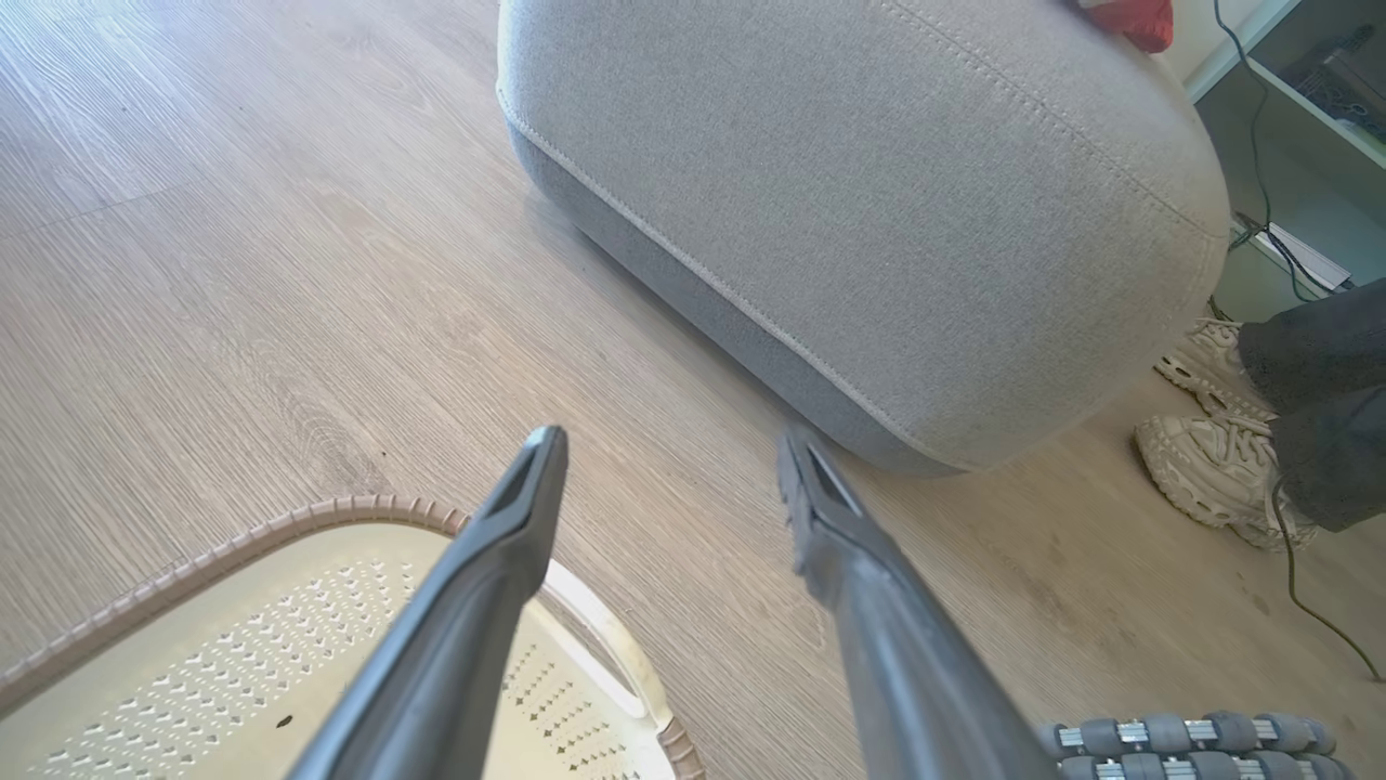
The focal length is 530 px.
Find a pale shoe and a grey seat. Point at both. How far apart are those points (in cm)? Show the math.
Pale shoe: pixel (1200, 364), depth ~ 86.0 cm
Grey seat: pixel (897, 180), depth ~ 32.8 cm
Offset in the image plane ~ 73.8 cm
Depth offset = 86.0 - 32.8 = 53.2 cm
Total distance = sqrt(offset in the image plane**2 + depth offset**2) = sqrt(73.8**2 + 53.2**2) = 91.0 cm
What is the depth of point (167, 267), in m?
0.413
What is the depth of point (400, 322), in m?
0.460
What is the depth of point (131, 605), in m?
0.171
